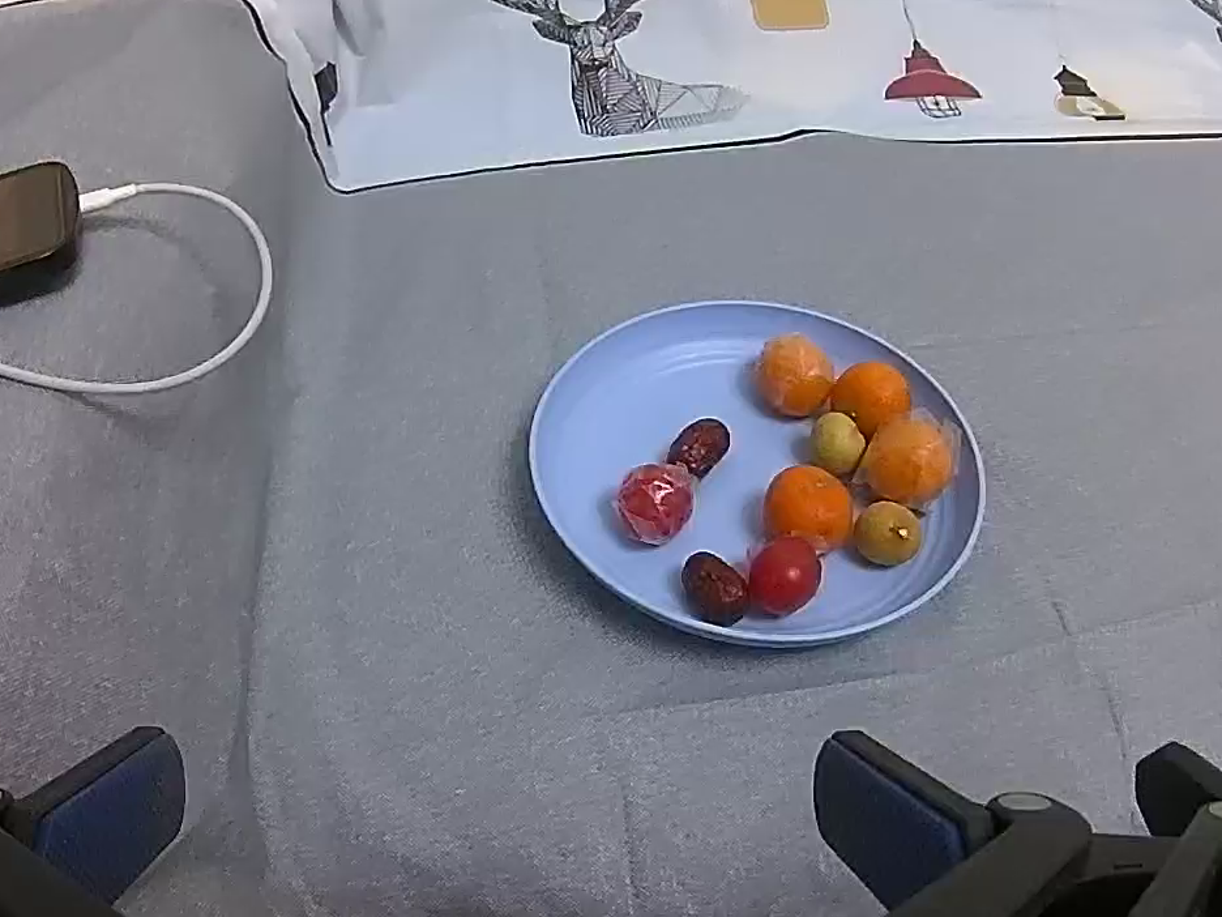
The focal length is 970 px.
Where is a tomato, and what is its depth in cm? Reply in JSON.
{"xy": [783, 574], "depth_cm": 36.3}
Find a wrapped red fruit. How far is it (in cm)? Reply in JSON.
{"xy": [652, 504], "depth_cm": 39.2}
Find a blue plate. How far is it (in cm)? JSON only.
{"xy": [626, 402], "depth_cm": 45.2}
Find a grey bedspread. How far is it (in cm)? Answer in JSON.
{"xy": [405, 702], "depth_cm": 37.1}
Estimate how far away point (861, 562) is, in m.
0.387
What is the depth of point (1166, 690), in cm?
32.9
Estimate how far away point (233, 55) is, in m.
0.480
